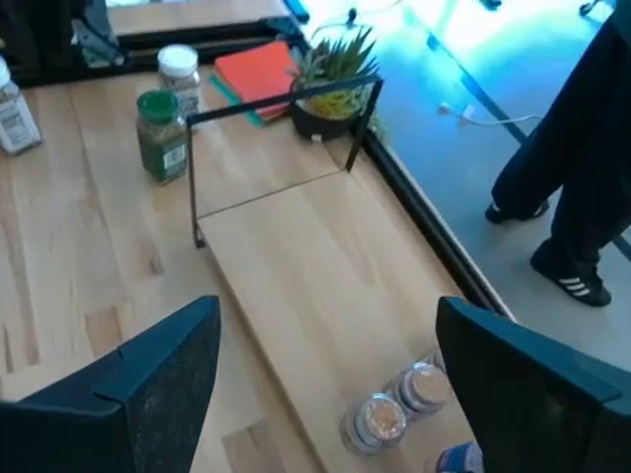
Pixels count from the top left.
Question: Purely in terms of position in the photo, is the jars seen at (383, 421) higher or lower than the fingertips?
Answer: In the photo, the jars seen at (383, 421) appears lower than the fingertips.

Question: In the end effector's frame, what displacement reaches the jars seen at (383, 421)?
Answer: Move the gripper 2.3 in to the right, 7.1 in down and 6.0 in forward.

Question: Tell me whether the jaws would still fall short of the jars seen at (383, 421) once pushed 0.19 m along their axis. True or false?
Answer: False.

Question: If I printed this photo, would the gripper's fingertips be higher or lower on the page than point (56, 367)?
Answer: In the photo, the gripper's fingertips appear higher than point (56, 367).

